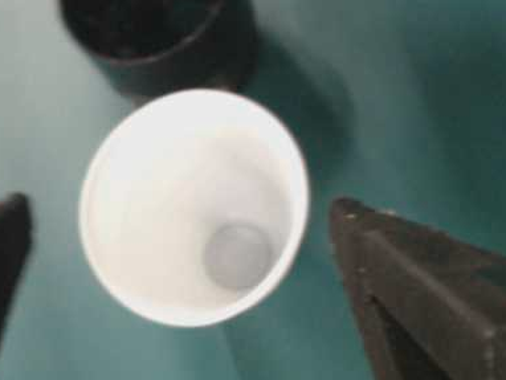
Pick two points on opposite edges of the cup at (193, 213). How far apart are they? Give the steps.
Physical size ≈ 8.2 cm
Endpoints: (193, 90), (193, 326)
Size in pixels = 326 − 90 = 236 px
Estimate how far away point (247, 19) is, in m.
0.344
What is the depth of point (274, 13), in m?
0.371
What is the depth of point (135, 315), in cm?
34.5
